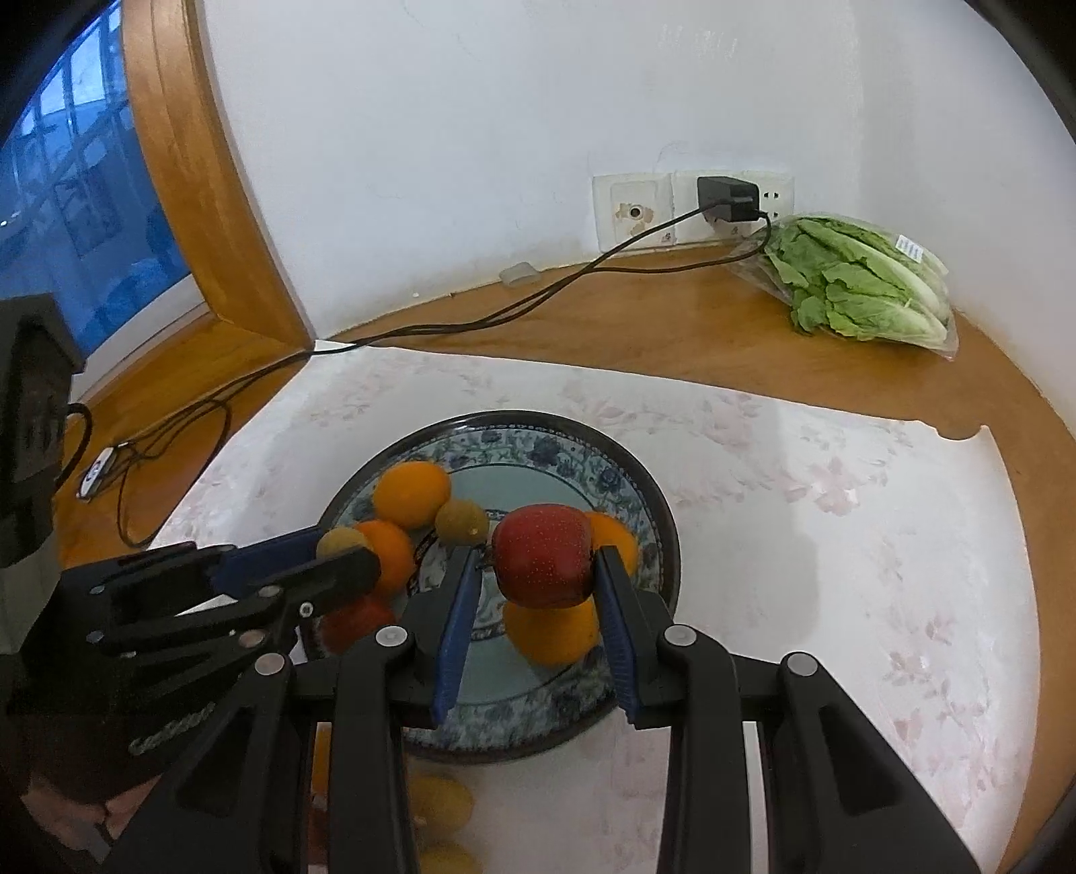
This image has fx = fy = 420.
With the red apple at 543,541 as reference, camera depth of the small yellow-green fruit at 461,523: farther.
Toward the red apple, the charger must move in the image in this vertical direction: down.
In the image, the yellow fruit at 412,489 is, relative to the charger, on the left.
